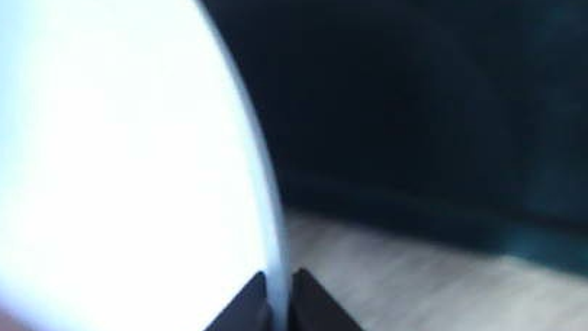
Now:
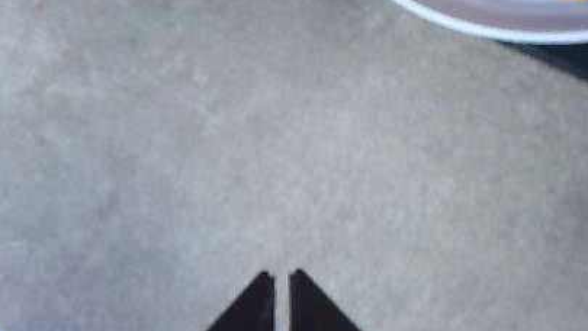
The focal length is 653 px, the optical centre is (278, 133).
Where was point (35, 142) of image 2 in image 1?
out of view
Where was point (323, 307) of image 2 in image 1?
on the gripper
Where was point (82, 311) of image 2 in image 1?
out of view
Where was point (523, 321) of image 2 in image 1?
out of view
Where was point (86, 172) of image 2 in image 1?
out of view
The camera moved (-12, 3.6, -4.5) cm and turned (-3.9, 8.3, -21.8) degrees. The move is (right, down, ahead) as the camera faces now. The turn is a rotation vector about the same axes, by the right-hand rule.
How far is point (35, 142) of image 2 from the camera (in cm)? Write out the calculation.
Match in image 1: out of view, so can't triangulate
Depth: about 32.3 cm
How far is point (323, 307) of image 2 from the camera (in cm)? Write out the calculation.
Match in image 1: it moves with the camera, so can't triangulate
Depth: about 10.3 cm
